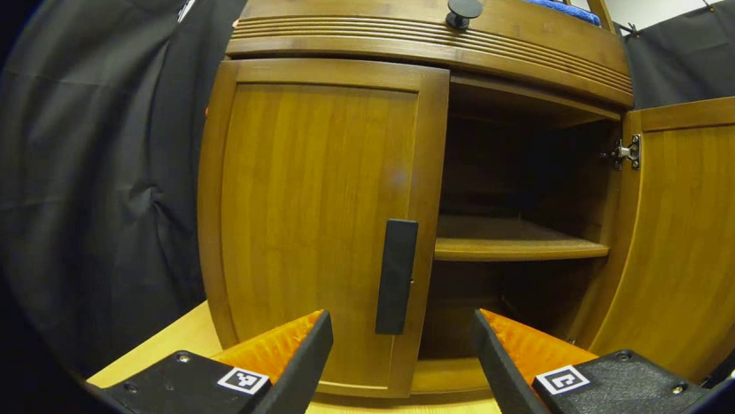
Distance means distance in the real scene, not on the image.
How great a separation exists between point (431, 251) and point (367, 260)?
7.0 centimetres

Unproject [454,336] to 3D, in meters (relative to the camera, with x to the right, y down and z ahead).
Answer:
(0.176, 0.325, 0.538)

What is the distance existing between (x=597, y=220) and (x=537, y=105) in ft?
0.70

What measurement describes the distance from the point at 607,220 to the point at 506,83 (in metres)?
0.26

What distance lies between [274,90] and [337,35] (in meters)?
0.10

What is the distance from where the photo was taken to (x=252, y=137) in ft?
0.93

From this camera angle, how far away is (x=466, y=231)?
0.42m

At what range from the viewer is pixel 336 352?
33.4cm

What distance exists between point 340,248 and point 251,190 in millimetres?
121

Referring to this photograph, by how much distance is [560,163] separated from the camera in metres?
0.43

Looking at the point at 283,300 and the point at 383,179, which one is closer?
the point at 383,179

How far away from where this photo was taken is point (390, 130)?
278 mm

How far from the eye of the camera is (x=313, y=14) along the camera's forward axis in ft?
0.85

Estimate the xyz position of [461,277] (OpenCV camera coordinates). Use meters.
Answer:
(0.241, 0.217, 0.696)

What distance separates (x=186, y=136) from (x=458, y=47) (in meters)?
1.00

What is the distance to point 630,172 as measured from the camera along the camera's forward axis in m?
0.24

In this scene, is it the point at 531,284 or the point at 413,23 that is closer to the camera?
the point at 413,23

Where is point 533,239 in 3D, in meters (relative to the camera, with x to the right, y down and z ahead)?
(0.240, 0.061, 0.363)

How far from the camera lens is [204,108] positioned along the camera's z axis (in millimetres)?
828

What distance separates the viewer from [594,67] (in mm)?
233

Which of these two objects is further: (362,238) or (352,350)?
(352,350)
